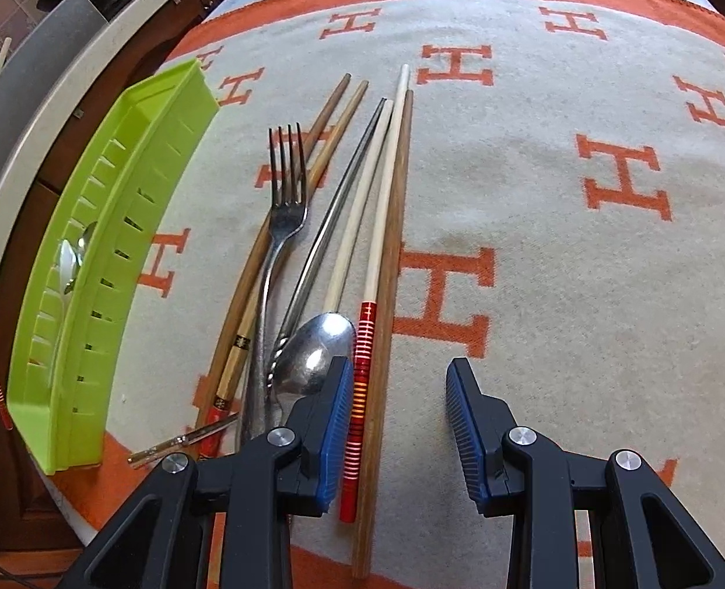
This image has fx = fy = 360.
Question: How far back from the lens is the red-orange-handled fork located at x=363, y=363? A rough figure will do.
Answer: I can't tell, because I don't see any red-orange-handled fork.

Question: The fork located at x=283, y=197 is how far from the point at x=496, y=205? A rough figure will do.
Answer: 0.11 m

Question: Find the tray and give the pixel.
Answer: x=108, y=244

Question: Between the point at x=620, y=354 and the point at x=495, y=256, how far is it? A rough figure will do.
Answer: 0.07 m

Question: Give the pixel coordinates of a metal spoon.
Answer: x=318, y=351

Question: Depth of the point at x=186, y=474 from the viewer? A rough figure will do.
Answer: 0.07 m

